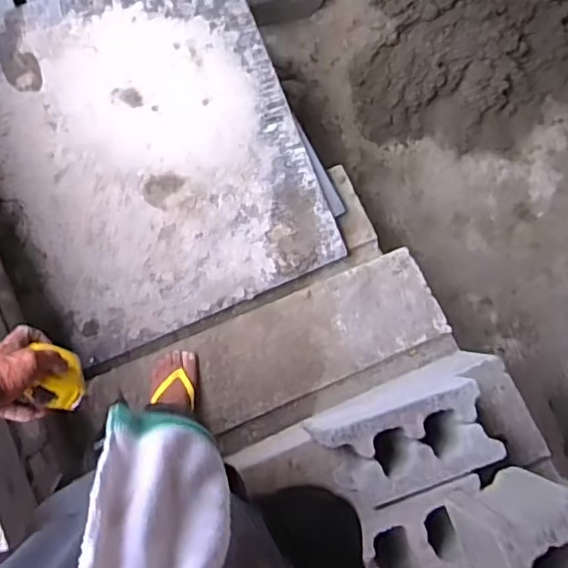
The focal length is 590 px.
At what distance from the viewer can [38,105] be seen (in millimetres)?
1585

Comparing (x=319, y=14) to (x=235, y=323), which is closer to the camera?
(x=235, y=323)

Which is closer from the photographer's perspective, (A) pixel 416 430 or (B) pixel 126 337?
(A) pixel 416 430

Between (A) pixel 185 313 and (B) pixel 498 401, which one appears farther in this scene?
(A) pixel 185 313

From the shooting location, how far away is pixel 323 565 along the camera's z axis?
0.94 m

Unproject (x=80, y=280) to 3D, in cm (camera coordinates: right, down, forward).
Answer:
(-59.8, -1.5, 165.4)

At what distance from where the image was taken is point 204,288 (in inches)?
69.06

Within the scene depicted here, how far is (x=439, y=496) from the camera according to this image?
123.3 centimetres

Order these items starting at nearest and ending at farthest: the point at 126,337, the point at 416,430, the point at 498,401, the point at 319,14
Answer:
1. the point at 416,430
2. the point at 498,401
3. the point at 126,337
4. the point at 319,14

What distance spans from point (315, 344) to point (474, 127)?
1.61 m

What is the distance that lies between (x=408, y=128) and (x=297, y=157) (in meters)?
1.12

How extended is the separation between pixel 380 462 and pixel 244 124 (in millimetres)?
1008

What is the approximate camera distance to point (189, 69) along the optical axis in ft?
5.46

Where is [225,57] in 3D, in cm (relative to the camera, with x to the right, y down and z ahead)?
(-17.9, -68.0, 169.6)

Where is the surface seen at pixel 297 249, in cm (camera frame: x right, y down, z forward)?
(3.4, -11.2, 179.8)

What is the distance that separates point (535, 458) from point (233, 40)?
1372mm

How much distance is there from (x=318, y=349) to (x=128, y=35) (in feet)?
3.44

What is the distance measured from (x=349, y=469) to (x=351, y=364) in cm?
35.4

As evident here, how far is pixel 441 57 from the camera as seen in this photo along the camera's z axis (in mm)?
2647

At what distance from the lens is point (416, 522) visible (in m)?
1.22

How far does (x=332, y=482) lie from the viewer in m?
1.37

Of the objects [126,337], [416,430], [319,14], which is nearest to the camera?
[416,430]

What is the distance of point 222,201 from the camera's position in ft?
5.69
